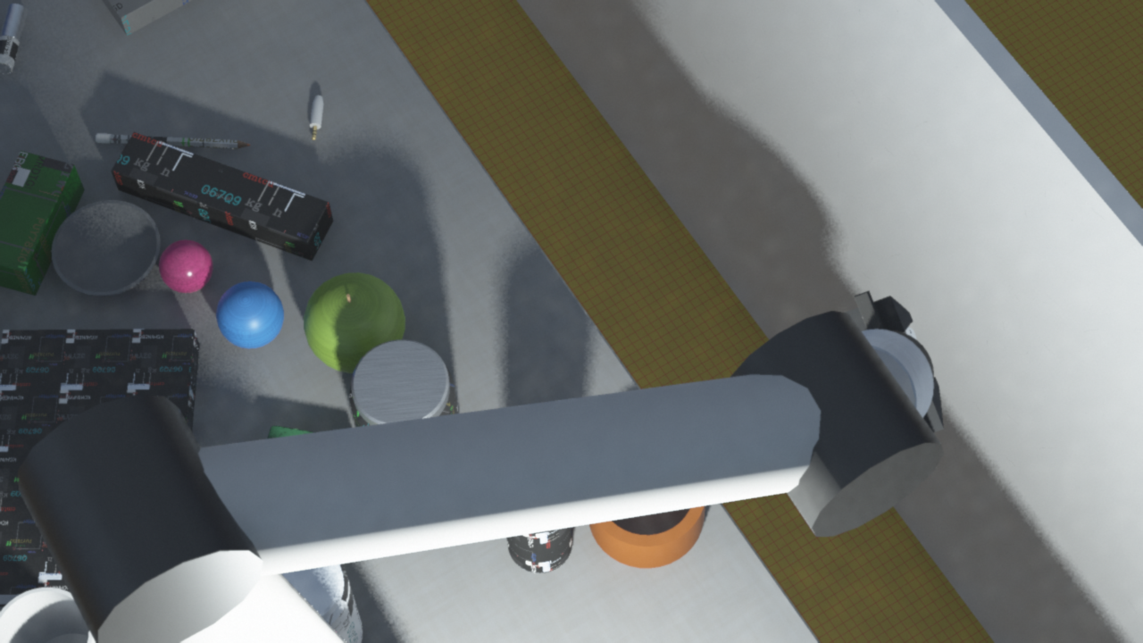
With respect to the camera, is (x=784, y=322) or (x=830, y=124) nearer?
(x=830, y=124)

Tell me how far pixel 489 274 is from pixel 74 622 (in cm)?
45.8

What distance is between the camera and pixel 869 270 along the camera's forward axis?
7.508 feet

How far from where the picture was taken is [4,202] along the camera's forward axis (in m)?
2.02

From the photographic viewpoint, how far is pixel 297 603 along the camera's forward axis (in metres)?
1.41

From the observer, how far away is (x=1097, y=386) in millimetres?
1951

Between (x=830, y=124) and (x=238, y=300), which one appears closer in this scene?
(x=238, y=300)

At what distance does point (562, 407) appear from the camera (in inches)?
52.44

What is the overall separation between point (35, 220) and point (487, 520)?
84.5 centimetres

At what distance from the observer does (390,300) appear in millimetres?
1941

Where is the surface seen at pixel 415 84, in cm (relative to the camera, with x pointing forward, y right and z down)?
(211.3, -14.0, -21.4)

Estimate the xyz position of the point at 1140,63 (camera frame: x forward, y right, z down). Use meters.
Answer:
(2.844, 0.690, -0.312)

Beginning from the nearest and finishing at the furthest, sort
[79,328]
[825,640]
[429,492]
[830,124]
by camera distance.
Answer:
[429,492] < [79,328] < [830,124] < [825,640]

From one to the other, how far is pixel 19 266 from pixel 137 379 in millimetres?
146

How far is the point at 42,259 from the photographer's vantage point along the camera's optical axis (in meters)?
2.02

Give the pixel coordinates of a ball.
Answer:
[186, 266]

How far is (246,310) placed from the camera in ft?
6.40

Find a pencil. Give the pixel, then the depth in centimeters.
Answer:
(175, 141), 208.2 centimeters

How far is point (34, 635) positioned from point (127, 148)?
1.463ft
